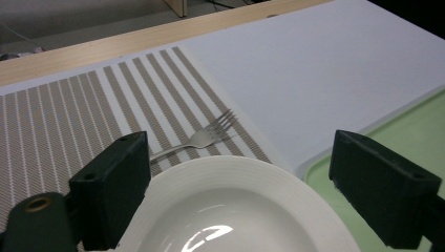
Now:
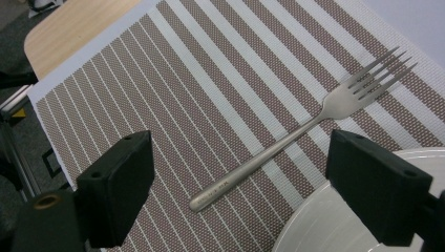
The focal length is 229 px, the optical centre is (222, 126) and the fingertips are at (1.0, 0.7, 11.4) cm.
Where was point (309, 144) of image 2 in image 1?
[176, 161]
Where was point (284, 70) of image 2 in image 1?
[172, 117]
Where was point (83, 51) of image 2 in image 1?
[33, 81]
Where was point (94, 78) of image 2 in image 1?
[34, 97]
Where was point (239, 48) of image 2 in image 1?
[148, 100]
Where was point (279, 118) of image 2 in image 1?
[161, 142]
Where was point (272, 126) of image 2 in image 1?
[154, 146]
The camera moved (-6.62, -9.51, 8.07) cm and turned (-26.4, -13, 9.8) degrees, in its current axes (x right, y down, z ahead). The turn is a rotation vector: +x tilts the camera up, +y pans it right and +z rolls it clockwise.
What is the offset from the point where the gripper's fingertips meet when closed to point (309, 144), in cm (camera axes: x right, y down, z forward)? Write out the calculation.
Match in image 1: (176, 161)
Lens distortion: small
Corrected for the turn = (176, 161) rotated by (26.4, 13, -9.8) degrees = (226, 56)
Shift in y = 56 - 144 = -88 px
Pixels from centre = 56 - 126 = -70 px
Depth = (focal length * move down - pixels from centre * move ahead) / shift = (229 * (-9.51) - (-70) * 8.07) / (-88) = (-2177.79 - (-564.9)) / (-88) = -1612.89 / (-88) = 18.3 cm
Right of the camera = (x - centre x) * depth / focal length = (309 - 222) * 18.3 / 229 = 7.0 cm
Down from the camera = (y - centre y) * depth / focal length = (144 - 126) * 18.3 / 229 = 1.4 cm
Offset = (right, down, depth) - fingertips = (7.0, 1.4, 18.3) - (1.0, 0.7, 11.4) = (6.0, 0.7, 6.9) cm
Would the fingertips close on that exact spot? no
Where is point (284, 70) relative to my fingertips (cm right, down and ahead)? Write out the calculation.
Match in image 1: (172, 117)
Lens distortion: small
Corrected for the turn = (172, 117) rotated by (26.4, 13, -9.8) degrees = (212, 8)
Shift in x = 212 - 284 = -72 px
Pixels from centre = 212 - 222 = -10 px
Depth = (focal length * move right - pixels from centre * move ahead) / shift = (229 * (-6.62) - (-10) * 8.07) / (-72) = (-1515.98 - (-80.7)) / (-72) = -1435.28 / (-72) = 19.9 cm
Right of the camera = (x - centre x) * depth / focal length = (284 - 222) * 19.9 / 229 = 5.4 cm
Down from the camera = (y - centre y) * depth / focal length = (70 - 126) * 19.9 / 229 = -4.9 cm
Offset = (right, down, depth) - fingertips = (5.4, -4.9, 19.9) - (1.0, 0.7, 11.4) = (4.4, -5.6, 8.5) cm
Would the fingertips close on that exact spot? no
